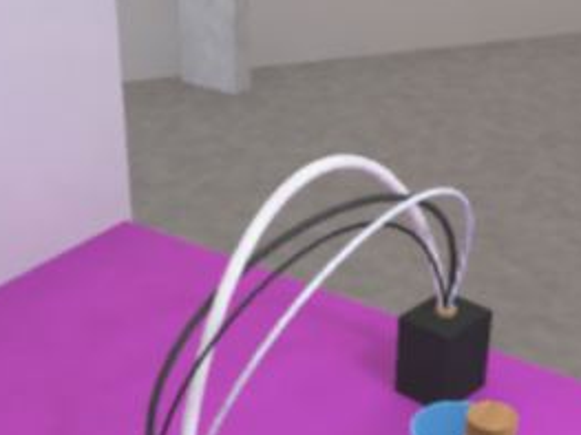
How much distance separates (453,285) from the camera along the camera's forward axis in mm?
1225

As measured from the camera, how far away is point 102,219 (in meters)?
1.613

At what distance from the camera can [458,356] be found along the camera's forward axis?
4.026 feet

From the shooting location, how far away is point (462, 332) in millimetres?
1218

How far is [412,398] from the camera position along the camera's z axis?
1.265m

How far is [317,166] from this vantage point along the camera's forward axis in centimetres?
107.3

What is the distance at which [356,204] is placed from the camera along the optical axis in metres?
1.090
